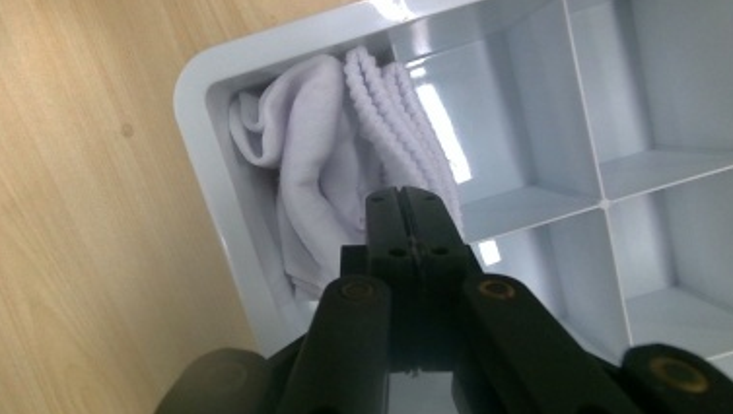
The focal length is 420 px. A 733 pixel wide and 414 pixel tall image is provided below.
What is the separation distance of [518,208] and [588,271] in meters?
0.040

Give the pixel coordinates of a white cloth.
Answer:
(306,173)

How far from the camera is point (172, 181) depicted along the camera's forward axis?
0.651 ft

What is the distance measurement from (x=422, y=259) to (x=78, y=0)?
0.196 metres

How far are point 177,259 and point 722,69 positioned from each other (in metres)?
0.245

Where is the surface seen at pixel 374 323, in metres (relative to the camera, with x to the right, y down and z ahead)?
(0.001, 0.017, 0.063)

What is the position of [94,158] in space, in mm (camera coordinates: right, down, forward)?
(-127, -23, 195)

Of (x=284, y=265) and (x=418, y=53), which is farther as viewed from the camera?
(x=418, y=53)

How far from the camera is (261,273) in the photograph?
0.412ft

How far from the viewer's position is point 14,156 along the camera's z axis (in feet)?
0.635

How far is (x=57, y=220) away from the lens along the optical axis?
200mm

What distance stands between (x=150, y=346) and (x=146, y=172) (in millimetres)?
90

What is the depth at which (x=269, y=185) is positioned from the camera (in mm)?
153

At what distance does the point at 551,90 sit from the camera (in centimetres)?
16.7

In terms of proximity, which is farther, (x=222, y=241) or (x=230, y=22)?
(x=230, y=22)

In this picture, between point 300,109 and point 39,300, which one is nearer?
point 300,109

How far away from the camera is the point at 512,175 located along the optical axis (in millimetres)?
204

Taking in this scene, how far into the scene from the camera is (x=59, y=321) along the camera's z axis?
210 mm
